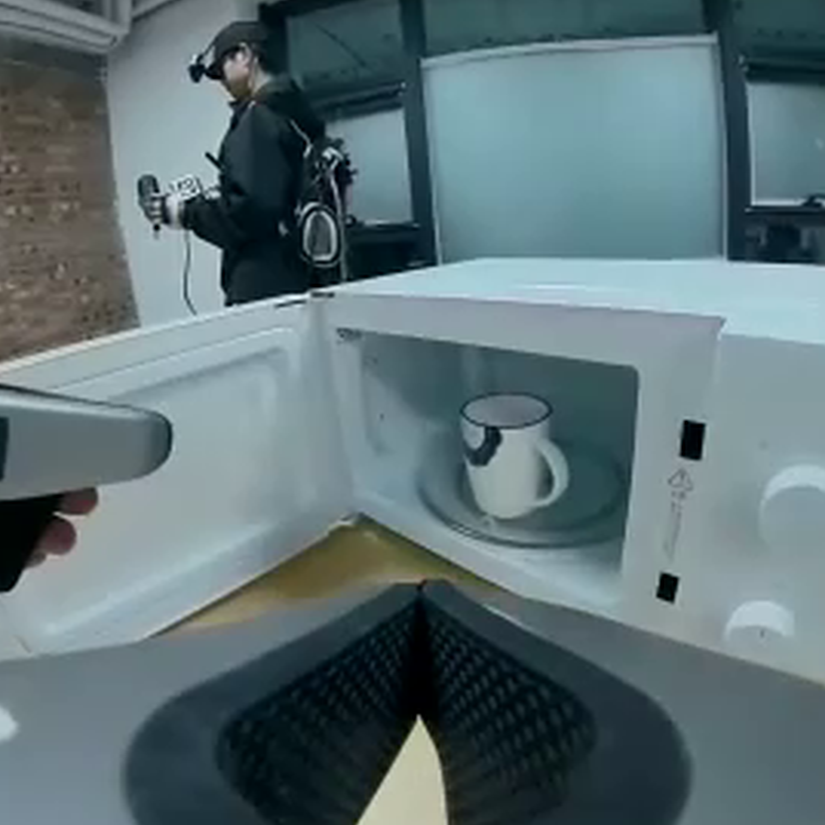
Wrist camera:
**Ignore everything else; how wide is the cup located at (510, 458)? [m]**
0.075 m

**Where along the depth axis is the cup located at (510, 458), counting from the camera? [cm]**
36.1 cm

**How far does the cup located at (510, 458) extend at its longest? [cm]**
10.6 cm

